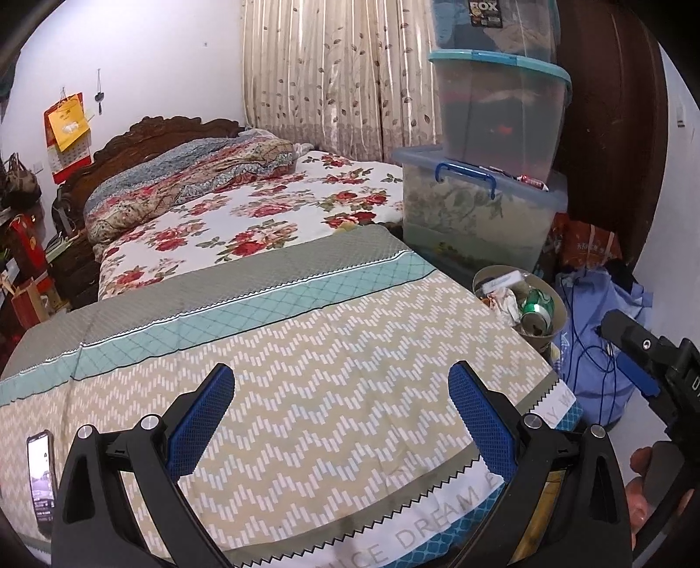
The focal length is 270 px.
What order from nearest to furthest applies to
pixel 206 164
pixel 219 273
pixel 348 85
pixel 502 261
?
1. pixel 219 273
2. pixel 502 261
3. pixel 348 85
4. pixel 206 164

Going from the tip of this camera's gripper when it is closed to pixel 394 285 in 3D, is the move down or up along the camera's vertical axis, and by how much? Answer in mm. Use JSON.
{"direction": "up", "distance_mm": 48}

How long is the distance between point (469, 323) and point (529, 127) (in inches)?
18.95

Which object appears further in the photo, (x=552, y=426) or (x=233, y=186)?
(x=233, y=186)

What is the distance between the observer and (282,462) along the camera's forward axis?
0.720ft

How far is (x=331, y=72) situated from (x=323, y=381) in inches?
68.53

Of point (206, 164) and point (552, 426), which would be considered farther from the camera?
point (206, 164)

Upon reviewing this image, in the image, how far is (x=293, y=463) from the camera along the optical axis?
22.0 centimetres

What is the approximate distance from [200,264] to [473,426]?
748 millimetres

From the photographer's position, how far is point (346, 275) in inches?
19.16

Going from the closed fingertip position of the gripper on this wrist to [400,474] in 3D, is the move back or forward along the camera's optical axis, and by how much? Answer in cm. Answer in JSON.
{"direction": "forward", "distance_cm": 7.7}

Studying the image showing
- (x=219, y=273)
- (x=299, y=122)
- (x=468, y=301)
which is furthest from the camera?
(x=299, y=122)

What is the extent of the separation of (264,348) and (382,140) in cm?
139.2

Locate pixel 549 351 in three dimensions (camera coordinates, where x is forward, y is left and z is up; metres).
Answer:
(0.526, -0.528, -0.149)

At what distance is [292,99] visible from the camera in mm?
1528

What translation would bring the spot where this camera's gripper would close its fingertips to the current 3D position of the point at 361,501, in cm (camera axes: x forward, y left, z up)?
(5.8, -1.6, -15.3)

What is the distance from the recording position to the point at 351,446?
0.775ft

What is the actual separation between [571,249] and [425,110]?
95.4 cm

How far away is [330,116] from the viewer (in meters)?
1.445

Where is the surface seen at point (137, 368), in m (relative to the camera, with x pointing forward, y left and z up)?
(0.293, 0.299, -0.108)

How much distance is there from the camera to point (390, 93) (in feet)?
3.619

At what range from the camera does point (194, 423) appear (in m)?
0.072

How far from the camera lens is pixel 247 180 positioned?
4.472 ft

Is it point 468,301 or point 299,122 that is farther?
point 299,122

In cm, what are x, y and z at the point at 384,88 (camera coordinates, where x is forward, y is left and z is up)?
(110.3, -21.8, 108.5)

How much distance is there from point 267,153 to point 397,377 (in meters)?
1.532

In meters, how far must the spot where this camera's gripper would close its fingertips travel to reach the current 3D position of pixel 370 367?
0.196
